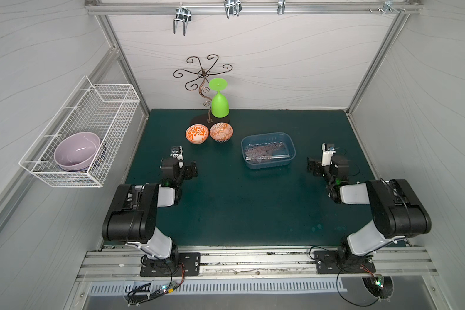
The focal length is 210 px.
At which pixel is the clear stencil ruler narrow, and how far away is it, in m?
(252, 149), 1.050 m
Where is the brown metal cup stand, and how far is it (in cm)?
(191, 86), 87.3 cm
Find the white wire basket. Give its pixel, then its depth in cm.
(98, 117), 77.1 cm
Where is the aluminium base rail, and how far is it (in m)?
(218, 263), 0.764 m
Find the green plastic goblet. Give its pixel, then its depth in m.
(220, 109), 0.955 m
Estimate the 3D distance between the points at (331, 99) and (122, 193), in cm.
111.5
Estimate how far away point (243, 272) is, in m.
0.745
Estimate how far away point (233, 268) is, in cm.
74.8
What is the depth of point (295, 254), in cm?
78.2
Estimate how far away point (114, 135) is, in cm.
66.0
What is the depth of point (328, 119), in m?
1.214
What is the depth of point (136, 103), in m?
0.799
